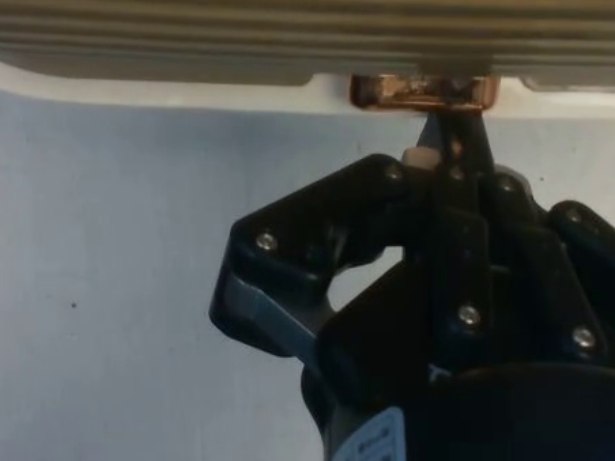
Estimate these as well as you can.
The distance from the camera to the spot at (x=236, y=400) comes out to 471 mm.
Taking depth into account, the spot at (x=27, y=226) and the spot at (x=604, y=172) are 294 mm apart.
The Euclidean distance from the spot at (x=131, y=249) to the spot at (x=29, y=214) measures 53 mm.
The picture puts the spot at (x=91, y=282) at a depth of 445 mm.
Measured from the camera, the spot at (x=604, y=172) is 411 mm away.
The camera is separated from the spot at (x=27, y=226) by 434 mm.
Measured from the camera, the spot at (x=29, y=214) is 432 mm away.
